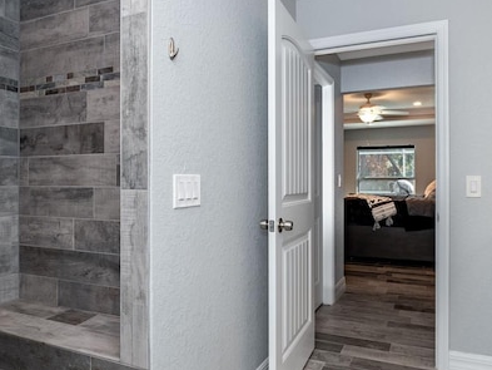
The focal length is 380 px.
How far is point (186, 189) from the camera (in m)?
1.479
